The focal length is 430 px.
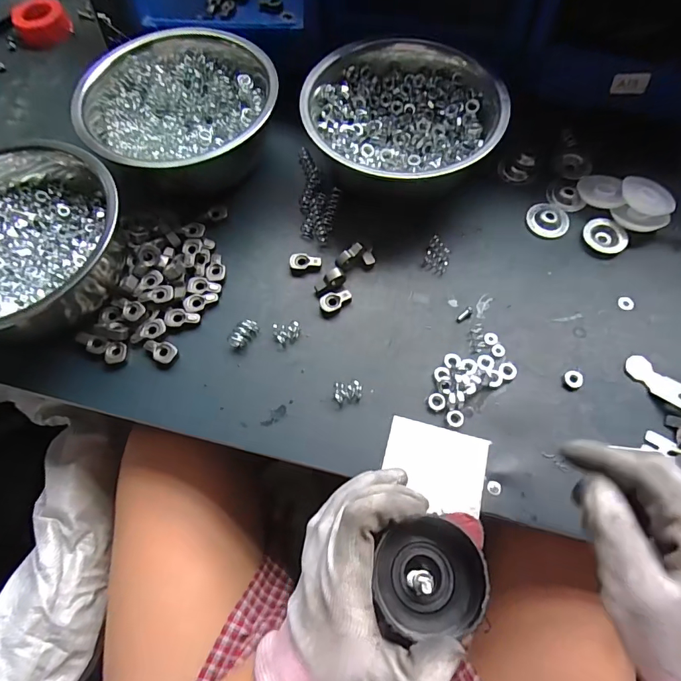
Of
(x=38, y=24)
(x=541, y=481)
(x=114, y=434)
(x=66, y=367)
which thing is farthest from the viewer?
(x=38, y=24)

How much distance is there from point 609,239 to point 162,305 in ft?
1.35

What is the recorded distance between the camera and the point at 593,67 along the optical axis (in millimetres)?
413

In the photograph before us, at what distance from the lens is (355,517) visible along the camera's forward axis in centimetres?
24.5

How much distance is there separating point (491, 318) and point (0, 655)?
495mm

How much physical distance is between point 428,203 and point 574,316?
0.17m

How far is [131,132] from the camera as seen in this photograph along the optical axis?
0.41m

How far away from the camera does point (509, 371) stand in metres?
0.35

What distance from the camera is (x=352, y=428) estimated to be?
1.125 feet

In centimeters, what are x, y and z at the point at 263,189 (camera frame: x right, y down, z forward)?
(-7.7, -15.1, 43.0)

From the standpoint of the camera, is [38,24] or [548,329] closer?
[548,329]

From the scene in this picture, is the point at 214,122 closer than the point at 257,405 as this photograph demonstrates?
No

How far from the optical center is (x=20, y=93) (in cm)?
48.2

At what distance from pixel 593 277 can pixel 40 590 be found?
561 millimetres

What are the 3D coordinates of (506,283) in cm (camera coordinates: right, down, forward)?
(15.0, -5.2, 38.8)

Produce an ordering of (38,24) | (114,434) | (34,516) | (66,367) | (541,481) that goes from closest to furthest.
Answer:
(541,481)
(66,367)
(34,516)
(114,434)
(38,24)

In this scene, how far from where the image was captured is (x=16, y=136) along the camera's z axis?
46.0 centimetres

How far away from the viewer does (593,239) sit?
0.40 metres

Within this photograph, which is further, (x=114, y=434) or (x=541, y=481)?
(x=114, y=434)

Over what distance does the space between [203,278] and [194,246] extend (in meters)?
0.03

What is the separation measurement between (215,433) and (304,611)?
14.5cm

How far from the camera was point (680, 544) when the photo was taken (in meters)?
0.20

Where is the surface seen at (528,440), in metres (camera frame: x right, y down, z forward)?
(0.144, 0.077, 0.328)
